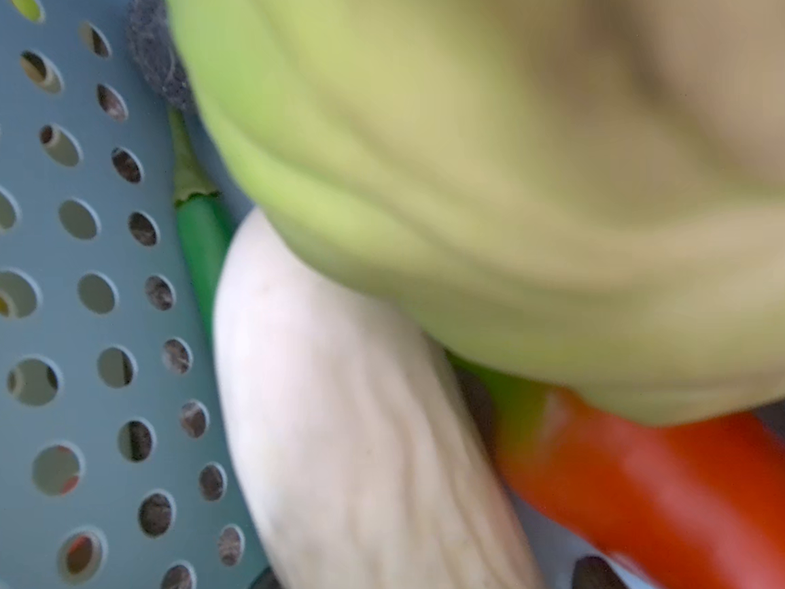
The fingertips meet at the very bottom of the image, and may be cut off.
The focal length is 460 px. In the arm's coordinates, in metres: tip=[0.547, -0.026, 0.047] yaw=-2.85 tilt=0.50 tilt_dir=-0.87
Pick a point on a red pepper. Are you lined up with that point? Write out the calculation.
Red pepper: at (737, 506)
Going straight down, the gripper lands at: (431, 584)
Offset right in the image ≈ 0.056 m
Offset up in the image ≈ 0.020 m
Image right, in the arm's axes = (cos(yaw), sin(yaw)) = (cos(-2.85), sin(-2.85)) = (-0.958, -0.287)
Image up, in the arm's axes = (-sin(yaw), cos(yaw)) = (0.287, -0.958)
Move = offset right × image right + offset up × image up = 0.056 × (-0.958, -0.287) + 0.020 × (0.287, -0.958) = (-0.048, -0.035) m
Goal = tip + move = (0.547, -0.026) + (-0.048, -0.035) = (0.499, -0.061) m
Distance to move = √((-0.048)² + (-0.035)²) = 0.059 m
Lined up (within 0.02 m)? 0.059 ≥ 0.02, so no
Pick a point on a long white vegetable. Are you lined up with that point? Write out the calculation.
Long white vegetable: at (370, 428)
Going straight down, the gripper lands at: (431, 584)
Offset right in the image ≈ -0.005 m
Offset up in the image ≈ 0.035 m
Image right, in the arm's axes = (cos(yaw), sin(yaw)) = (cos(-2.85), sin(-2.85)) = (-0.958, -0.287)
Image up, in the arm's axes = (-sin(yaw), cos(yaw)) = (0.287, -0.958)
Move = offset right × image right + offset up × image up = -0.005 × (-0.958, -0.287) + 0.035 × (0.287, -0.958) = (0.015, -0.032) m
Goal = tip + move = (0.547, -0.026) + (0.015, -0.032) = (0.562, -0.058) m
Distance to move = √(0.015² + (-0.032)²) = 0.035 m
Lined up (within 0.02 m)? 0.035 ≥ 0.02, so no
